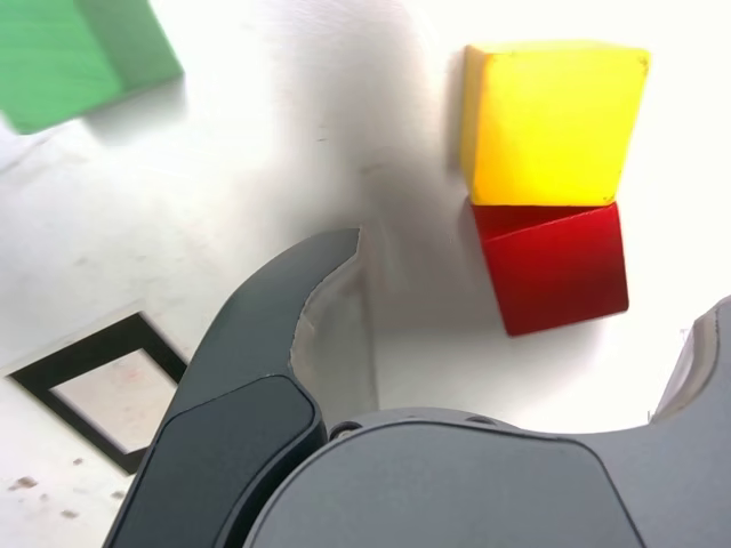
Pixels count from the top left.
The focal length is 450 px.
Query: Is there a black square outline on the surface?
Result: Yes, partly hidden by the gripper.
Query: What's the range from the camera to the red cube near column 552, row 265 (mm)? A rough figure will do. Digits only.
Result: 137
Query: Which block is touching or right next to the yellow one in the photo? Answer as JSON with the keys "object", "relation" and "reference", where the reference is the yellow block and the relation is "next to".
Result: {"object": "red block", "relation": "next to", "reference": "yellow block"}
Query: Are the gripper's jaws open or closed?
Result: Open
